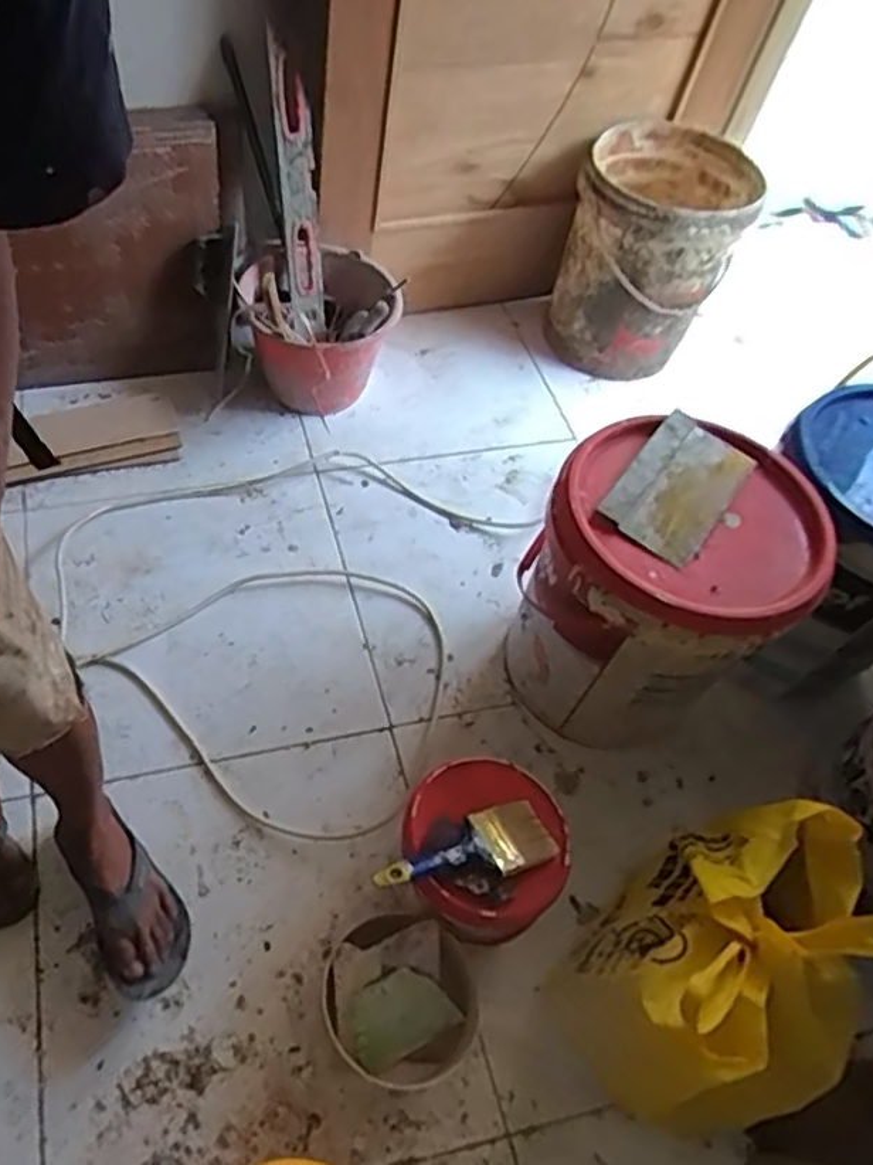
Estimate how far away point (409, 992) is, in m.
0.874
